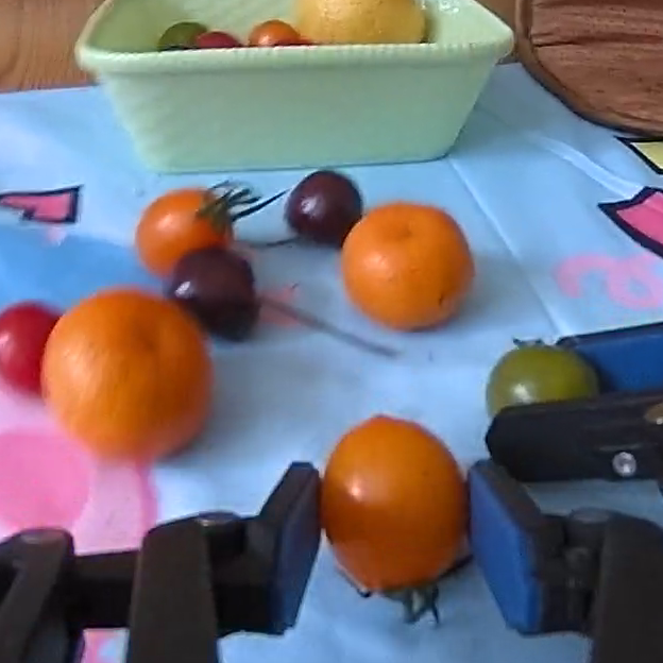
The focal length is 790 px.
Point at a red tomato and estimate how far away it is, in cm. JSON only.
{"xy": [16, 337], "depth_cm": 18.7}
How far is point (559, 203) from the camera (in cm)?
29.5
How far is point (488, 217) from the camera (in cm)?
28.5
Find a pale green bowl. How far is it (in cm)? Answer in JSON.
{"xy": [253, 106], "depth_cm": 28.1}
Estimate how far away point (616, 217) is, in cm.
28.9
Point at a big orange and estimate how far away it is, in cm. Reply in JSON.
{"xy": [129, 375], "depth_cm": 16.6}
